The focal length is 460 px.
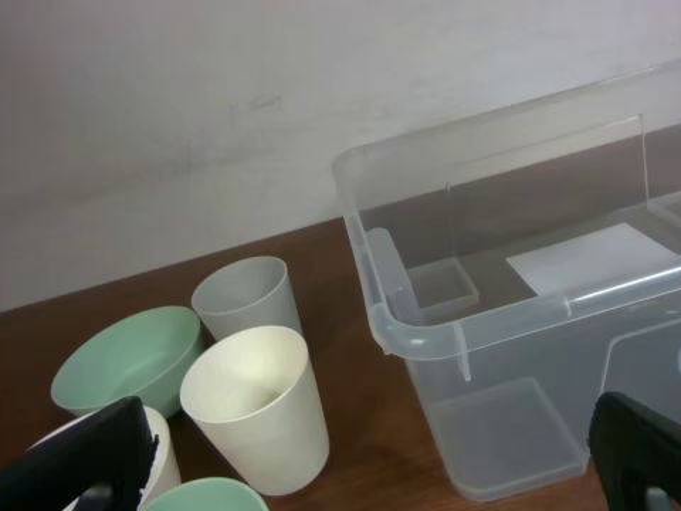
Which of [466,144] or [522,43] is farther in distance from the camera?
[522,43]

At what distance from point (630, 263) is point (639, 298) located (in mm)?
241

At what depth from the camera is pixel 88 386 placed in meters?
0.42

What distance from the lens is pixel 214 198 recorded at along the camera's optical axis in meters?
0.63

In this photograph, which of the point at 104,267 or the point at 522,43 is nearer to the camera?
the point at 522,43

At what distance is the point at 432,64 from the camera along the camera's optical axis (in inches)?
22.08

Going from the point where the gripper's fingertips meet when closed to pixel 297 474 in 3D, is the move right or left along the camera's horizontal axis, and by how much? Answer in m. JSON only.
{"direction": "left", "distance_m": 0.033}

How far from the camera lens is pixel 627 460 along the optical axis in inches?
3.11

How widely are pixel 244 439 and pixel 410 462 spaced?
4.19 inches

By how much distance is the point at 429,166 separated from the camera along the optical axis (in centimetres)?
41.0

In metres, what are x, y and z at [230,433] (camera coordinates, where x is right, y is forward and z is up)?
(-0.059, 0.255, -0.097)

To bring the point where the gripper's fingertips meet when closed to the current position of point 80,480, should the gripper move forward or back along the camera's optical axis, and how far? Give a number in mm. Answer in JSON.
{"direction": "back", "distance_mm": 19}

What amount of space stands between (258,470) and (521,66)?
1.785 ft

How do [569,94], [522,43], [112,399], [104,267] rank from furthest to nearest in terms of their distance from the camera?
[104,267], [522,43], [112,399], [569,94]

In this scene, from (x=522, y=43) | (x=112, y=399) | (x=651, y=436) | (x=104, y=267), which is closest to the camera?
(x=651, y=436)

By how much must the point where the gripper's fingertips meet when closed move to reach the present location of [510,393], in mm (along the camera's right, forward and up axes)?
(71, 109, -29)

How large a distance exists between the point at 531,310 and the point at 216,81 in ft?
1.65

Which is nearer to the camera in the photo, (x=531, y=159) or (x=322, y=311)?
(x=531, y=159)

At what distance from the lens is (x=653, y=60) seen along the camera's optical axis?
1.867 feet

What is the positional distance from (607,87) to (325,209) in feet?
1.21

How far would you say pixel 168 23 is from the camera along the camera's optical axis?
534 millimetres

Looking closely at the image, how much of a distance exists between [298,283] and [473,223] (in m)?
0.20

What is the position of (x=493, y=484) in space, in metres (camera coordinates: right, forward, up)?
(0.084, 0.246, -0.126)

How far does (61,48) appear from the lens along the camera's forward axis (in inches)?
21.42

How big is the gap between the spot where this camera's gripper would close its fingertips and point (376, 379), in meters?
0.27

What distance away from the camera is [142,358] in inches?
17.91

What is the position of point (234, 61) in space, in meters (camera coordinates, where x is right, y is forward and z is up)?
(-0.123, 0.553, 0.228)
